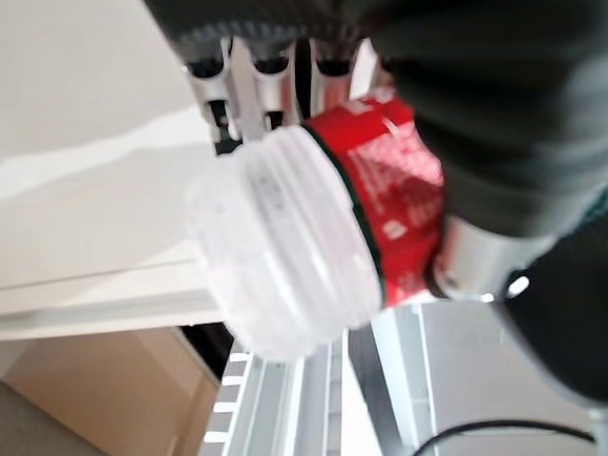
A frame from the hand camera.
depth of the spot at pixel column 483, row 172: 5.7 centimeters.
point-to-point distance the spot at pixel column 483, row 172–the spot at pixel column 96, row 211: 34.2 centimeters.
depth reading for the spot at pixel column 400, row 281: 9.5 centimeters.
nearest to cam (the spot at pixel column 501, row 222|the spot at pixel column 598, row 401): The spot at pixel column 501, row 222.
